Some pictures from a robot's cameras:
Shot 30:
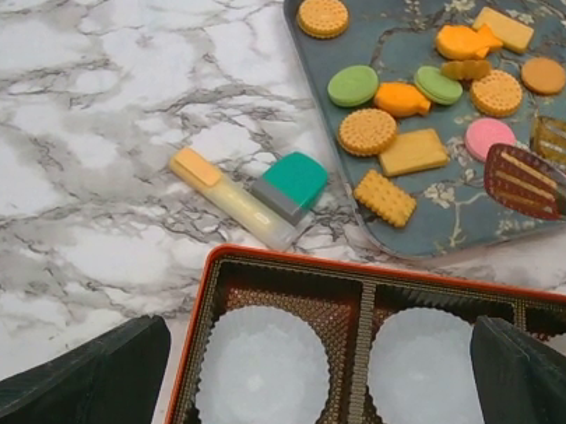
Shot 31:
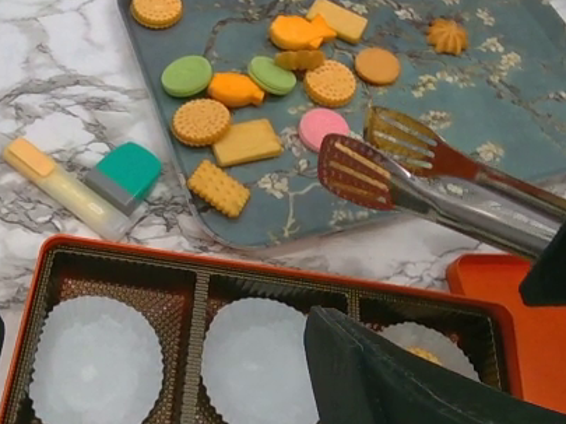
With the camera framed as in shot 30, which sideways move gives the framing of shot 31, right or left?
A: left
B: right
B
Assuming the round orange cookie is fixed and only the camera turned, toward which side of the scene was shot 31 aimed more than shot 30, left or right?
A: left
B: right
B
